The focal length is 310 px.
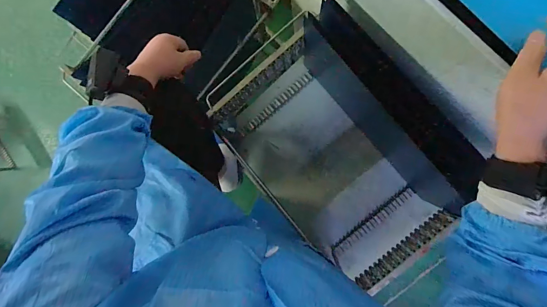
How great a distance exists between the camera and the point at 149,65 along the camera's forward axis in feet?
1.59

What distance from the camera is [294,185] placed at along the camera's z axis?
979 mm

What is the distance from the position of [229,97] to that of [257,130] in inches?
9.10

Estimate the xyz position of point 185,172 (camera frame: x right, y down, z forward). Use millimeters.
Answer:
(-147, 32, 523)

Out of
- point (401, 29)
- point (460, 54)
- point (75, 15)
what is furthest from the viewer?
point (75, 15)

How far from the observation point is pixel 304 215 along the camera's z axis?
0.96m

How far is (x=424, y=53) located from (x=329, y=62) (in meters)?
0.39

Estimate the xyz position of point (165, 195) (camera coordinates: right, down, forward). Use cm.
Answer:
(-18.0, 7.0, 52.2)

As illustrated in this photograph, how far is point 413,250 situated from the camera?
2.339 ft

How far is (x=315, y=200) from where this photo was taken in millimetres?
970

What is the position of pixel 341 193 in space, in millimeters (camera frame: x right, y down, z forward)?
(205, 120, 967)

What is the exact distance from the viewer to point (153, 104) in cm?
54.7

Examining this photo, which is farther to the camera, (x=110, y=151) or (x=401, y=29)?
(x=401, y=29)

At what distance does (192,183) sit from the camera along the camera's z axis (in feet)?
1.74

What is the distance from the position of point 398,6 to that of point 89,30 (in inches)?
49.03

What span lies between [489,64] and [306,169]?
1.941 feet

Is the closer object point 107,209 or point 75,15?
point 107,209

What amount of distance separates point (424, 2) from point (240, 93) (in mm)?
430

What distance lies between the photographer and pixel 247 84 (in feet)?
2.48

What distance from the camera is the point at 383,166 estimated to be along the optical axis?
95.3 cm

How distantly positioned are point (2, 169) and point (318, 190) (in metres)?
1.79

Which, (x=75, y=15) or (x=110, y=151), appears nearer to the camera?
(x=110, y=151)

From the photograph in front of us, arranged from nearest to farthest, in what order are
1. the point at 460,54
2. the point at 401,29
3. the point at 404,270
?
the point at 460,54
the point at 401,29
the point at 404,270
